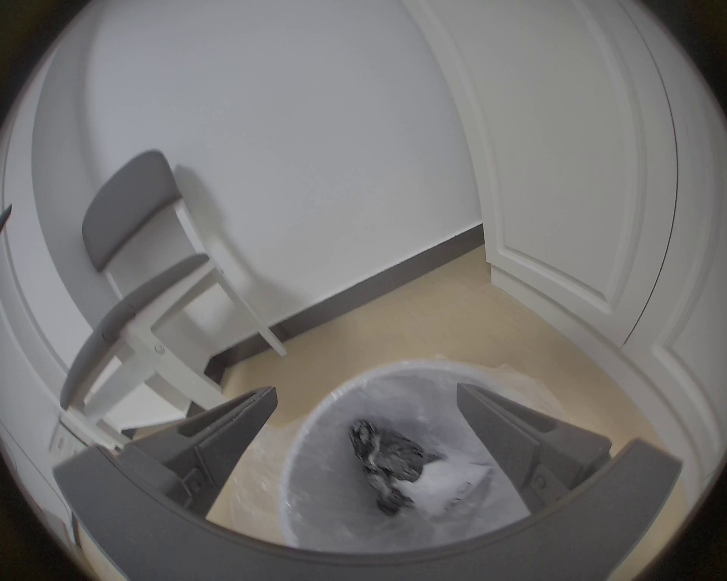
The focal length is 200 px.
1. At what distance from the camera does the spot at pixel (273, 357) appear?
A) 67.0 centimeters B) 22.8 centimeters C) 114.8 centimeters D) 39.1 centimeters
A
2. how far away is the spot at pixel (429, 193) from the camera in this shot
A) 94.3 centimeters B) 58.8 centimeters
B
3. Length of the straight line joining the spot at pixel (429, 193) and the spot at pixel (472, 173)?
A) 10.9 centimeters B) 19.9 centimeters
B
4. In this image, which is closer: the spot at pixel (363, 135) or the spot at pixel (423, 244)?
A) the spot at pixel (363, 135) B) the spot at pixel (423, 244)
A
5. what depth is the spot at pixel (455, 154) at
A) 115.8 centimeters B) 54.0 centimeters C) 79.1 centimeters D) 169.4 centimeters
B
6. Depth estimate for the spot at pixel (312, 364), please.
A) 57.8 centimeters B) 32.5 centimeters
A
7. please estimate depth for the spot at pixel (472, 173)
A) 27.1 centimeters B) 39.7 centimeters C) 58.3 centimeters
C
